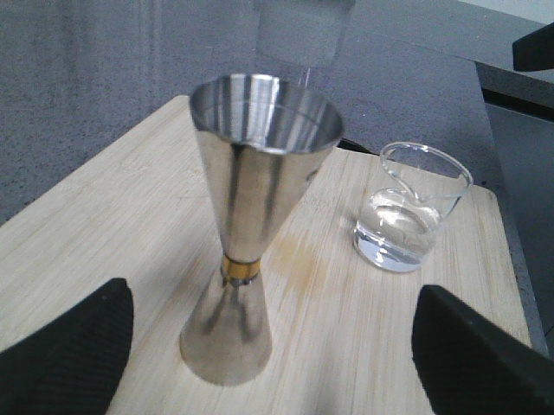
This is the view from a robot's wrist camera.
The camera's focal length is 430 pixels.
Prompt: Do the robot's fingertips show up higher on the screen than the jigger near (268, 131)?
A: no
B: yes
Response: A

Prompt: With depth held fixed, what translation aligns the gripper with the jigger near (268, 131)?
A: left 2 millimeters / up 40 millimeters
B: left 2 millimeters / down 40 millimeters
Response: A

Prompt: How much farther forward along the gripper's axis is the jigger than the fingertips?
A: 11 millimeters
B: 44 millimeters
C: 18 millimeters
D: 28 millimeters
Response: B

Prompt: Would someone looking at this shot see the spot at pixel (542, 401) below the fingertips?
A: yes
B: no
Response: A

